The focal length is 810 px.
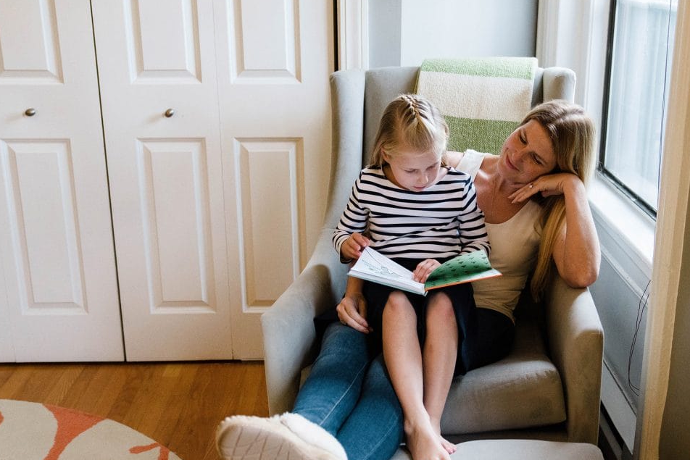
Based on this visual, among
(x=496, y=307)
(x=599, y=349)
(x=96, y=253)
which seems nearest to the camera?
(x=599, y=349)

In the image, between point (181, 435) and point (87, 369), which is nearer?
point (181, 435)

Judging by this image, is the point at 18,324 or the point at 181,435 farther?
the point at 18,324

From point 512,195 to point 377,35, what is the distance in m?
0.93

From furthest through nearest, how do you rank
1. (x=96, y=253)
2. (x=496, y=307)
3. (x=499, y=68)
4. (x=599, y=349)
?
1. (x=96, y=253)
2. (x=499, y=68)
3. (x=496, y=307)
4. (x=599, y=349)

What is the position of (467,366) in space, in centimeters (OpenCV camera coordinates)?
(26, 29, 172)

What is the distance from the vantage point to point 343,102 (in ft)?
7.40

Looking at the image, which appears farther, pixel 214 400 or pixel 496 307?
pixel 214 400

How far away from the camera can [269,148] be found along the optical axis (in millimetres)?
2653

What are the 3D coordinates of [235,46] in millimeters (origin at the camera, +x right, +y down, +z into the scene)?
(-338, -571, 2571)

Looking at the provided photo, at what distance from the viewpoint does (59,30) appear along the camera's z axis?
2545 millimetres

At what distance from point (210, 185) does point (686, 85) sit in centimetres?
162

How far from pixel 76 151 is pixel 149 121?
0.26 meters

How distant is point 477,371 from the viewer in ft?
5.68

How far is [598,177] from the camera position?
2.53 meters

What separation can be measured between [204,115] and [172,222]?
0.37 meters

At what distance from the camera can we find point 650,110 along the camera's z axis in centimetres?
214

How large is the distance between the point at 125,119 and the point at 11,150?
0.38m

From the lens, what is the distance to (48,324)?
2.81m

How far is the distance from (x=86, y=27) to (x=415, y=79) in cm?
103

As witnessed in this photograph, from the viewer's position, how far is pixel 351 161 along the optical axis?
2.25 m

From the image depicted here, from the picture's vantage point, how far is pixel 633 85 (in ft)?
7.49

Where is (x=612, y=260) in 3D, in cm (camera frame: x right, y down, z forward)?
(72, 8, 213)
